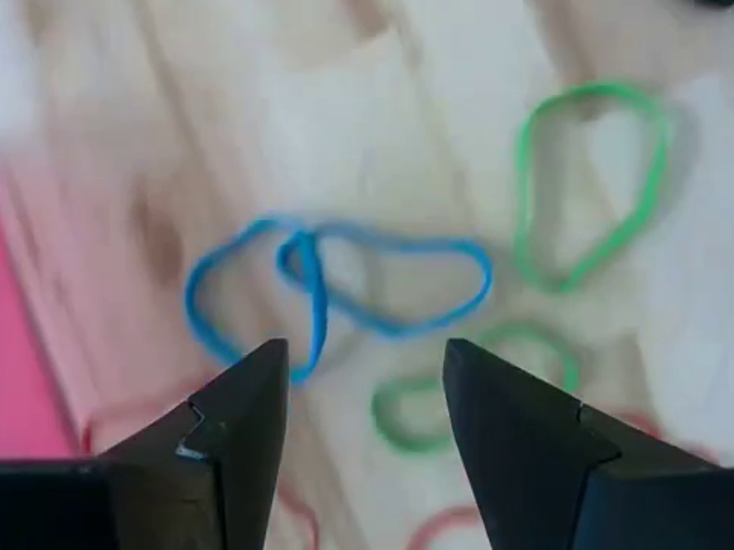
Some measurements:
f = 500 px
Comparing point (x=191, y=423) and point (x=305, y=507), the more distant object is point (x=305, y=507).
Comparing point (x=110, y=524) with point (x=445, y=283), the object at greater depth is point (x=445, y=283).
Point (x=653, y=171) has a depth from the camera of 16.5 centimetres.
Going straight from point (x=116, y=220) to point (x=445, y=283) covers 12.9 centimetres.
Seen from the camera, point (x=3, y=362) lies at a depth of 17.7 centimetres.
